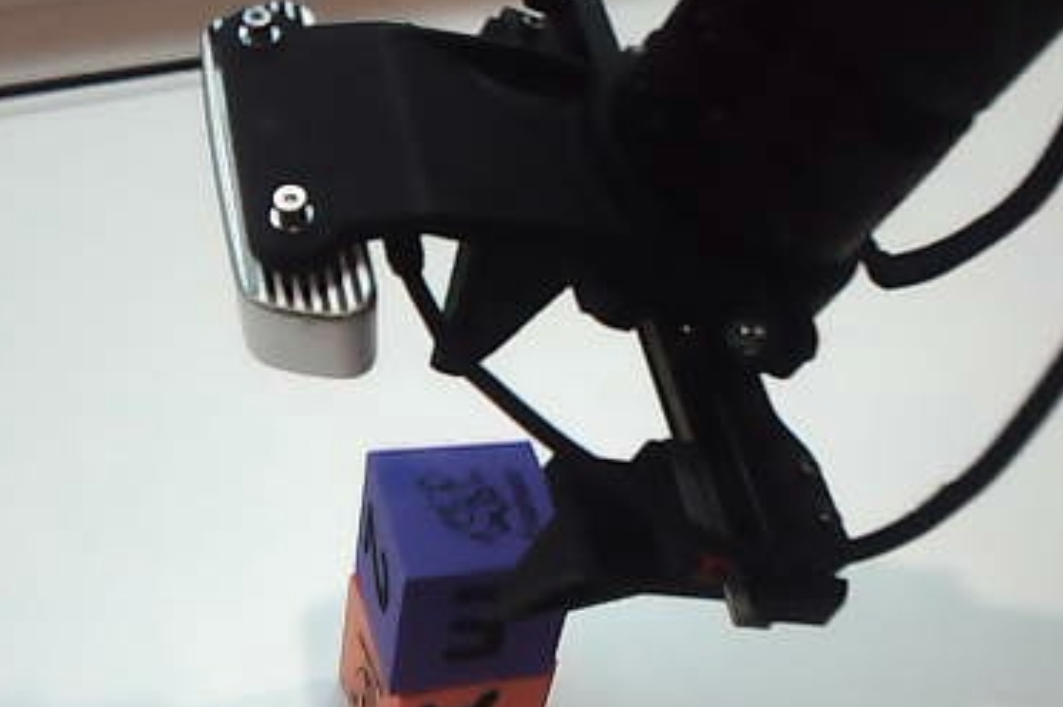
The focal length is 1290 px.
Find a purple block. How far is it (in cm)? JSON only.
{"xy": [448, 514], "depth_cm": 35.9}
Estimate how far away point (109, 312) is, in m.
0.552
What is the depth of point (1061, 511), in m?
0.579
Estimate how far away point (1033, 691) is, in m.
0.495
